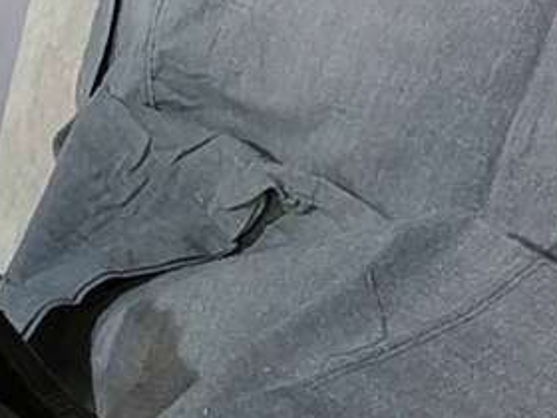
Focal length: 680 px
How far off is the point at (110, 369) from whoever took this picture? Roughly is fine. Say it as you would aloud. Twenty-three centimetres.
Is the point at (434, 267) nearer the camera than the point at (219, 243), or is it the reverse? The point at (434, 267).
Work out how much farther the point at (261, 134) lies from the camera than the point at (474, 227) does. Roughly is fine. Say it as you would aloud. Nine centimetres.
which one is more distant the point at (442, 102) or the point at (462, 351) The point at (442, 102).
